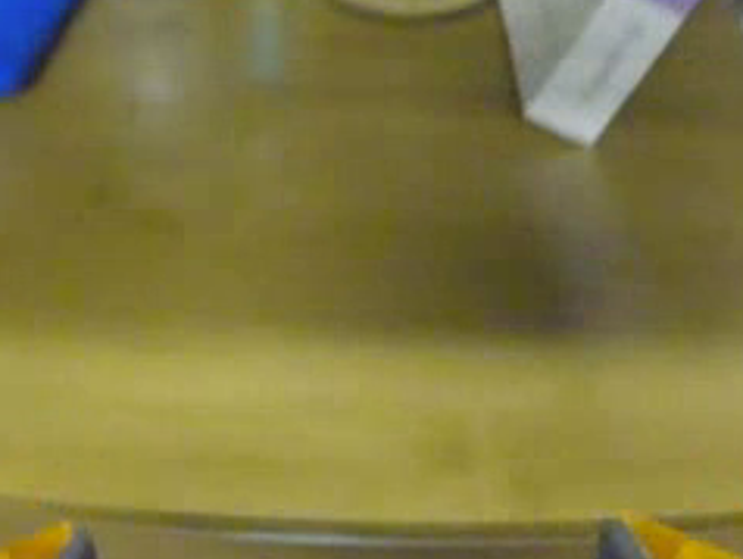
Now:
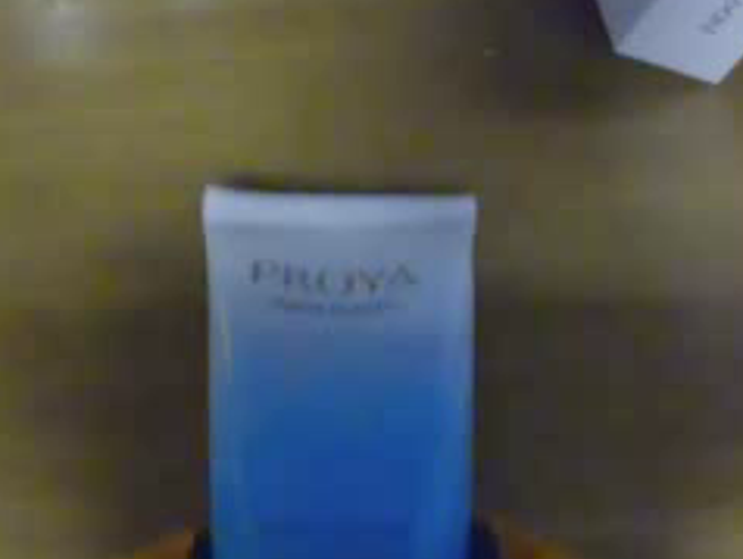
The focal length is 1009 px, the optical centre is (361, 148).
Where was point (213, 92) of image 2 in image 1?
[277, 123]
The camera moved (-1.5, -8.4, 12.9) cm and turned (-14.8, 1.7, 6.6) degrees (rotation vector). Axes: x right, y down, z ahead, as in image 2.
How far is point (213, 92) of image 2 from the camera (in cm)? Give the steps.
Match in image 1: (277, 123)
Lens distortion: too large to triangulate
Depth ≈ 21.8 cm
